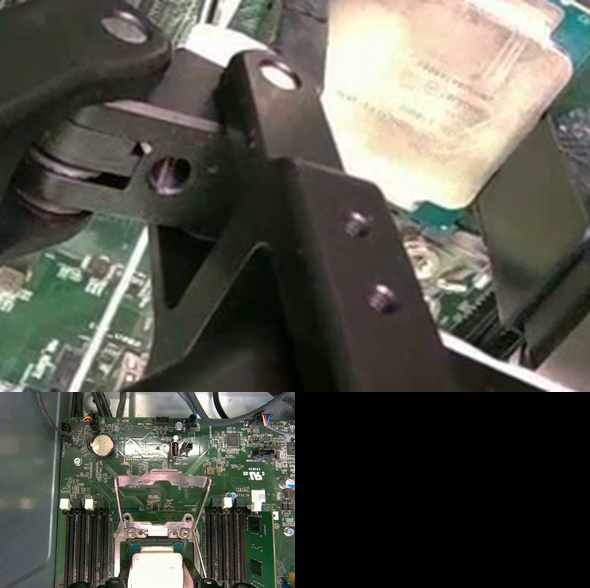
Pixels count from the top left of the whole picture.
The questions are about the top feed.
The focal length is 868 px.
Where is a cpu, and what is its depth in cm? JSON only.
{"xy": [445, 57], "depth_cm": 14.6}
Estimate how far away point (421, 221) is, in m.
0.169
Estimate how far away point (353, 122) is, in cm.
15.4
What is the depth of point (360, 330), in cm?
7.3
